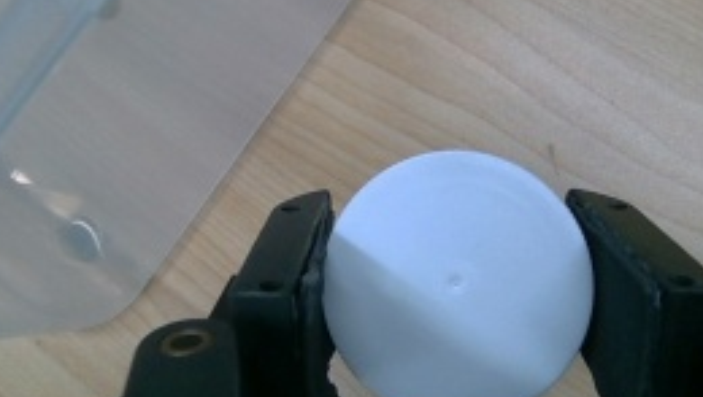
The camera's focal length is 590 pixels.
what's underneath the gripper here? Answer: the gripper is over a light wood surface.
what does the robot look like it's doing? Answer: gripping a round white object
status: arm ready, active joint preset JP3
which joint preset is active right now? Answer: JP3
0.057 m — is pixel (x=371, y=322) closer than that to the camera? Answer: No.
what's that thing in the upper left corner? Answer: a clear plastic container
